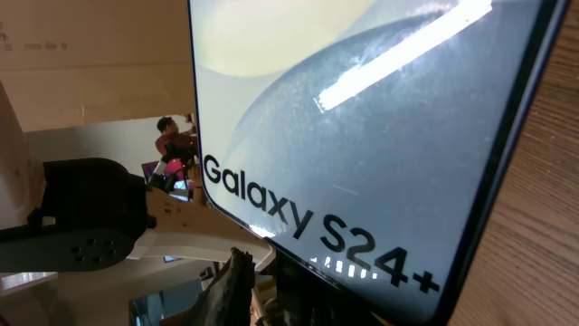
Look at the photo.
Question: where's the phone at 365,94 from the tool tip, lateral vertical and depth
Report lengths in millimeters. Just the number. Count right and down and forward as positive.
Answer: (+14, -61, -22)

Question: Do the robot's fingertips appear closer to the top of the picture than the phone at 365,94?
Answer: no

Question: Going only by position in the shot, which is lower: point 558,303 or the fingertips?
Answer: point 558,303

